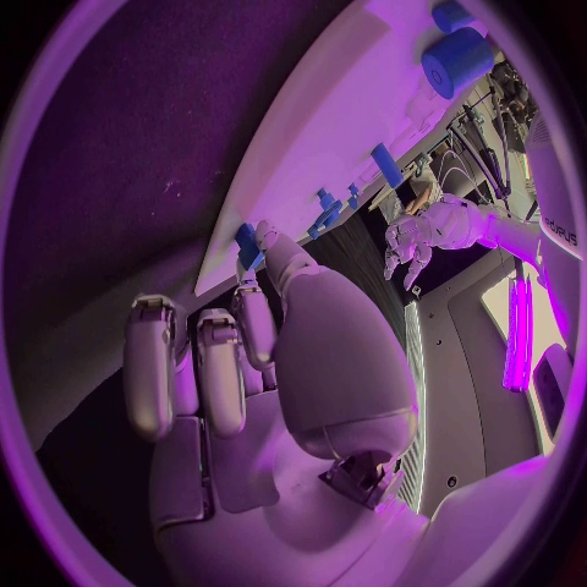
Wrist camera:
Depth estimate for pixel column 346, row 257, please. Answer in cm. Tell me briefly. Its depth is about 157.3 cm.
Depth comparison between pixel column 231, row 243 and pixel column 334, row 144: which is farther? Tell me briefly. It would be pixel column 231, row 243.
Range to pixel column 344, row 147 (cm)? Tell me briefly. 9.0 cm.
depth check: pixel column 210, row 261 beyond pixel column 355, row 256? Write 1 for yes and 0 for no. 0
What's the depth to pixel column 221, row 261 (cm)? Tell me briefly. Maybe 14.9 cm.
Based on this photo, what's the distance between pixel column 346, row 257 and pixel column 344, row 147 (cm)? Tell me briefly. The distance is about 159.1 cm.
How far is pixel column 210, row 261 away from pixel column 334, row 144 (cm)? Tell me briefly. My estimate is 11.8 cm.
